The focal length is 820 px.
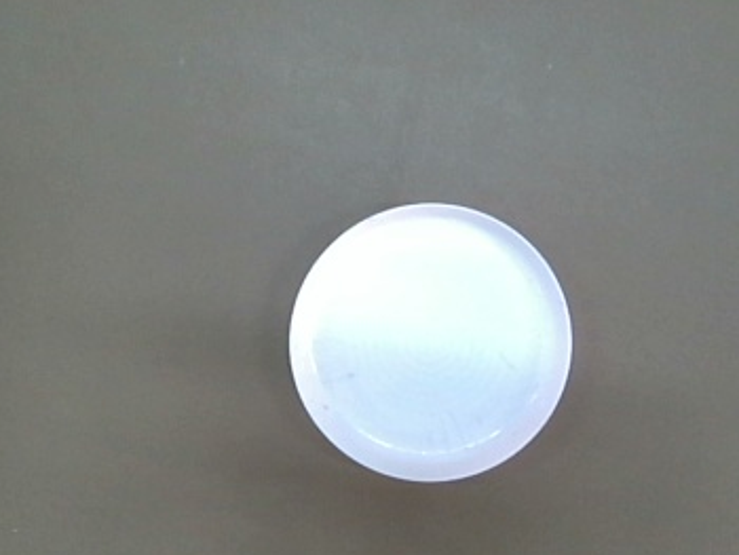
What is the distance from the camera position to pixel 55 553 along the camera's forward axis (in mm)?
573

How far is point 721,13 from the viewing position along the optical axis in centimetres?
52.8

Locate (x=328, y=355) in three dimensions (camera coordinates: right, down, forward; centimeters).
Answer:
(-2.7, 5.3, 54.7)

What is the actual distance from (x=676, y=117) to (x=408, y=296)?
21.0cm

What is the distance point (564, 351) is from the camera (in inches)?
20.91

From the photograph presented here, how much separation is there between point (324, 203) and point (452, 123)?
10.0 cm

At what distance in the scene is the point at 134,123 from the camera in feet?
1.806

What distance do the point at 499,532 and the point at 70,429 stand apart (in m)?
0.307

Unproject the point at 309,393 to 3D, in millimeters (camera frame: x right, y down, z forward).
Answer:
(-40, 78, 545)

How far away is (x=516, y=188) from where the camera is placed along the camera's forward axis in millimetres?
542

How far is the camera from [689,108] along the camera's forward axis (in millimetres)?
533

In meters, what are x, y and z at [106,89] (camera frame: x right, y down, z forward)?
(-0.174, -0.124, 0.550)

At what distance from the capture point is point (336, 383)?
0.549 m

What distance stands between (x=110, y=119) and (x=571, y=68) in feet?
1.001

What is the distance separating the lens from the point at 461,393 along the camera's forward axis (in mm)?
548

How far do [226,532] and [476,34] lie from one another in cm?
37.8

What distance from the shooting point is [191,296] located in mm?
557

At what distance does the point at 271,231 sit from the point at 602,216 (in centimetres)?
22.0
